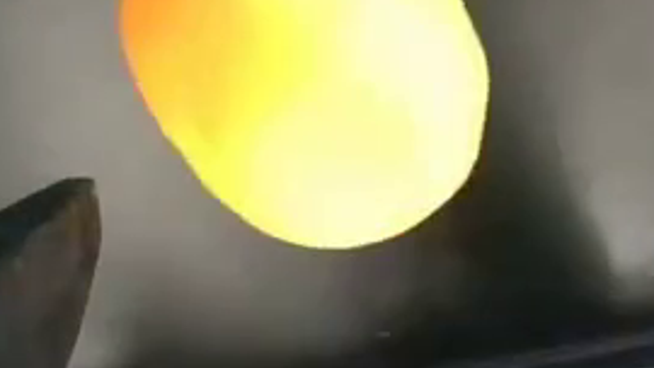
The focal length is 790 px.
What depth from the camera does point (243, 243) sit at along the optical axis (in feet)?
0.711

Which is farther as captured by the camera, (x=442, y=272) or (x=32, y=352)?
(x=442, y=272)

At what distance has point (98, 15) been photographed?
16.0cm

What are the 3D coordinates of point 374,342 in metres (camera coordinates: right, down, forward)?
(0.015, 0.051, 0.262)

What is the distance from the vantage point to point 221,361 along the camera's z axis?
25.0 cm

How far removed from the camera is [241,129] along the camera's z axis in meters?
0.125

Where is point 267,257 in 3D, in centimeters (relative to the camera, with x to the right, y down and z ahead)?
(-1.6, 2.0, 22.3)

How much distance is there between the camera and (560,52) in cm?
19.5

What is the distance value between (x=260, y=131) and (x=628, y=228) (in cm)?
17.0

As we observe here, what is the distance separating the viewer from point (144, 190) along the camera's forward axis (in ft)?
0.641

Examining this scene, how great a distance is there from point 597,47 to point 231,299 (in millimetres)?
123

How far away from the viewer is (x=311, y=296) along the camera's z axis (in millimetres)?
239

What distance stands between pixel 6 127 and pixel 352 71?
9.3cm

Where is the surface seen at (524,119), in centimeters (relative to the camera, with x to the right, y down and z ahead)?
(5.3, -1.7, 20.9)

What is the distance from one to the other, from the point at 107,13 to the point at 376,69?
0.225 ft

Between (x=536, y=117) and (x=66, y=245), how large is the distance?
0.145 m

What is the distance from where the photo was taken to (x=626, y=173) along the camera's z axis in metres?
0.234

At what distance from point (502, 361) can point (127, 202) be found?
15.0 centimetres

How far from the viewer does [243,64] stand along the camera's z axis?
119 millimetres
